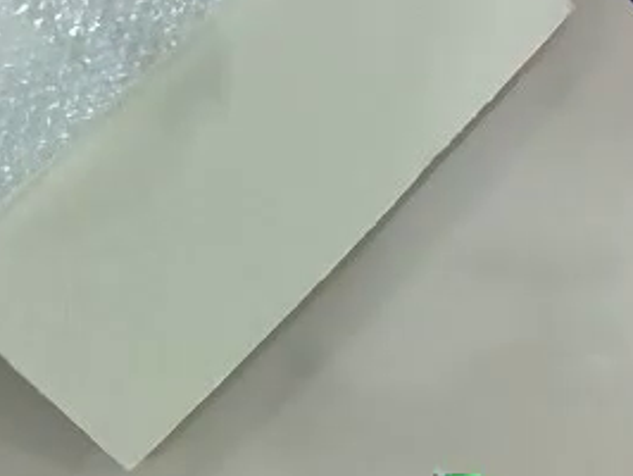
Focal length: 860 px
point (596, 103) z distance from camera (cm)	48.1
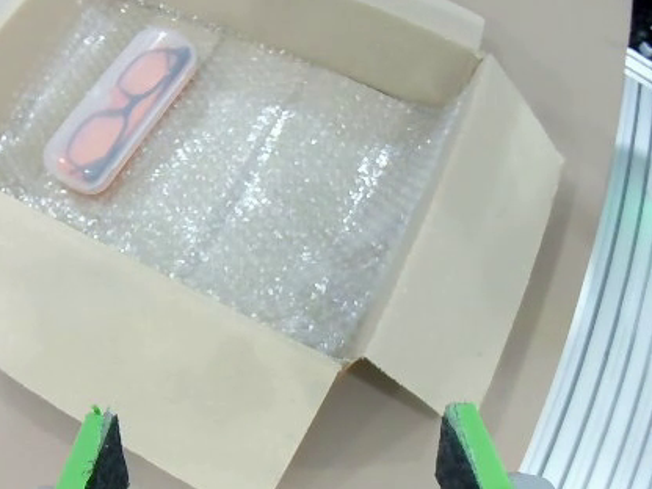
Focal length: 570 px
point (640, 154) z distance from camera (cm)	71.6
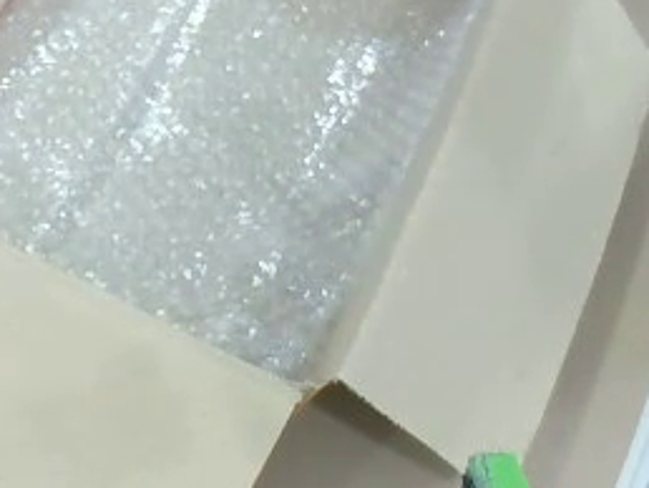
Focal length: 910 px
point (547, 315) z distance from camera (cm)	39.2
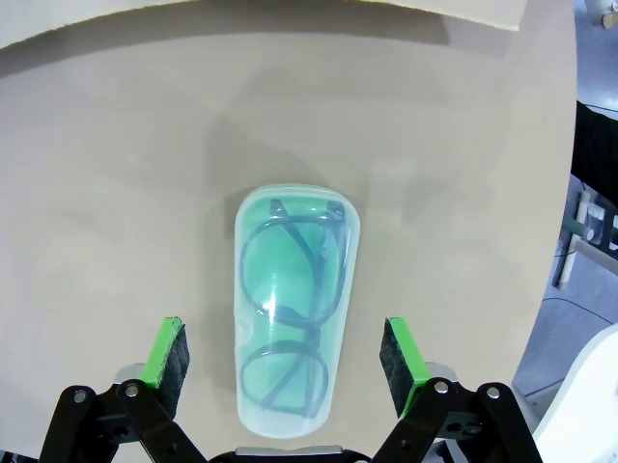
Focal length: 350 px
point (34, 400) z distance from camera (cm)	21.0
